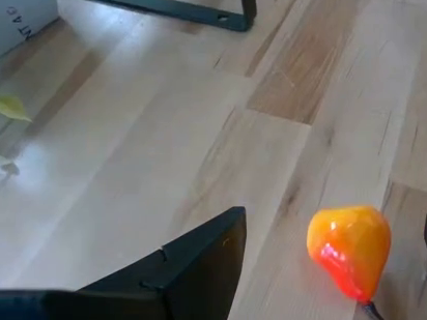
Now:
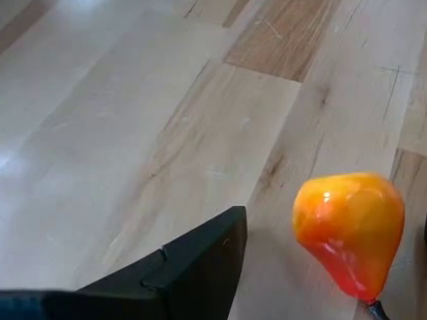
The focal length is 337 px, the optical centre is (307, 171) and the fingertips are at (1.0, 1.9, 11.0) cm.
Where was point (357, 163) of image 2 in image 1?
[356, 193]
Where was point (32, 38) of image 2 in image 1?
[90, 88]
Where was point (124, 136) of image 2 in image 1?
[171, 171]
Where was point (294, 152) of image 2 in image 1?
[307, 184]
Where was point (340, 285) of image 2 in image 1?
[342, 290]
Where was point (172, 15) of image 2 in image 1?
[204, 66]
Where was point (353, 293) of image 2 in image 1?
[353, 296]
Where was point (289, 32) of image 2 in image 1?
[300, 81]
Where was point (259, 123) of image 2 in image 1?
[278, 160]
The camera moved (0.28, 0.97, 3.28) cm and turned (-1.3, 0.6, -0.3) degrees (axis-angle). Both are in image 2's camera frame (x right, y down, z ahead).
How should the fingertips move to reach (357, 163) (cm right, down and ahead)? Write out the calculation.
In image 1: (356, 193)
Lens distortion: small
Corrected for the turn = (356, 193) rotated by (1.3, -0.6, 0.3) degrees = (352, 186)
Disparity in y = 186 − 163 = 23 px
Pixels from centre = 186 − 171 = 15 px
Depth = (focal length × move down − pixels from centre × move ahead) / disparity = (337 × 0.97 − 15 × 3.28) / 23 = (326.89 − 49.2) / 23 = 277.69 / 23 = 12.1 cm
Right of the camera = (x − centre x) × depth / focal length = (357 − 307) × 12.1 / 337 = 1.8 cm
Down from the camera = (y − centre y) × depth / focal length = (163 − 171) × 12.1 / 337 = -0.3 cm
From the fingertips = (right, down, depth) − fingertips = (1.8, -0.3, 12.1) − (1.0, 1.9, 11.0) = (0.8, -2.2, 1.1) cm
Would closing now pinch that exact spot? no
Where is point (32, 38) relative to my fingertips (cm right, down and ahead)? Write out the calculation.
In image 1: (90, 88)
Lens distortion: small
Corrected for the turn = (90, 88) rotated by (1.3, -0.6, 0.3) degrees = (84, 78)
Disparity in x = 84 − 32 = 52 px
Pixels from centre = 84 − 307 = -223 px
Depth = (focal length × move right − pixels from centre × move ahead) / disparity = (337 × 0.28 − (-223) × 3.28) / 52 = (94.36 − (-731.44)) / 52 = 825.8 / 52 = 15.9 cm
Right of the camera ≈ -13.1 cm
Down from the camera ≈ -6.4 cm
From the fingertips = (right, down, depth) − fingertips = (-13.1, -6.4, 15.9) − (1.0, 1.9, 11.0) = (-14.1, -8.3, 4.9) cm
Would closing now pinch that exact spot? no
